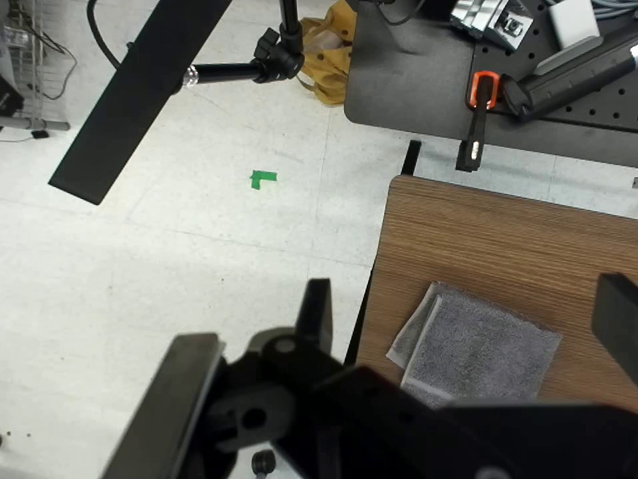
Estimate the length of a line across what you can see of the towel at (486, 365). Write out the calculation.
Actual size ≈ 19.0 cm
Edges: (402, 328), (539, 388)
Size in the image = sqrt((539 - 402)^2 + (388 - 328)^2) = 150 px
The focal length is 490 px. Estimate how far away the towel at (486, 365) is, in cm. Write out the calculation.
Depth = focal length * actual size / size in the image = 490 * 19.0 / 150 = 62.1 cm
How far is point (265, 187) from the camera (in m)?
1.49
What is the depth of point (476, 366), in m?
0.61
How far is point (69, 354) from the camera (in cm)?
167.8
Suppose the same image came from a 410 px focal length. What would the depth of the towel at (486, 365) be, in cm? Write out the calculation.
Depth = focal length * actual size / size in the image = 410 * 19.0 / 150 = 51.9 cm
